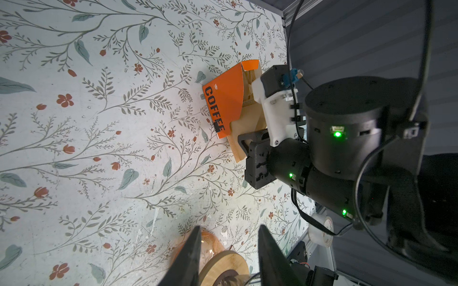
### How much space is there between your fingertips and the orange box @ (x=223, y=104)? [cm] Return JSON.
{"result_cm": 24.9}

